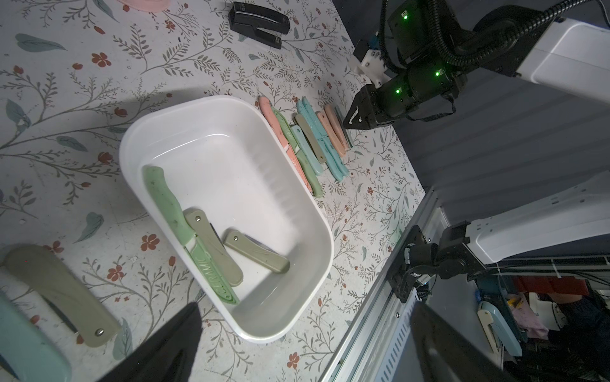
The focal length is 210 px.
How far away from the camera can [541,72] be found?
0.246m

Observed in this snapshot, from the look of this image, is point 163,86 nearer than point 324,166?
Yes

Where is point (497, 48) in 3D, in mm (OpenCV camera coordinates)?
(224, -155, 248)

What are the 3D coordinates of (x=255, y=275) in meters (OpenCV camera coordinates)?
(-0.066, 0.105, 0.285)

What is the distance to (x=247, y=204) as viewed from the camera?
11.93 inches

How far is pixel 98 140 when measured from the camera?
223 mm

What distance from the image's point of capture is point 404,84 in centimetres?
33.9

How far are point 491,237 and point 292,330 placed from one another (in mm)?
352

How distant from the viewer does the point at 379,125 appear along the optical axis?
0.402m

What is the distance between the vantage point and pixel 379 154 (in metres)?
0.563

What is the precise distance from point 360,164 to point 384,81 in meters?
0.172

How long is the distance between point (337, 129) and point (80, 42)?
1.304 ft

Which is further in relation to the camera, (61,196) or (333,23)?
(333,23)

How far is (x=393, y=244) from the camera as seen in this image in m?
0.499

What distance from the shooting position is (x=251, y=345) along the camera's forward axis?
10.30 inches

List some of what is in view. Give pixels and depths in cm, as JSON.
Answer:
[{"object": "white storage box", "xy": [231, 155], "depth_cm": 30.9}, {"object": "green sheathed fruit knife", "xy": [172, 211], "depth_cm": 24.1}]

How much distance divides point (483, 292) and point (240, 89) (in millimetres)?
908

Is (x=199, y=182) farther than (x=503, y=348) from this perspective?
No
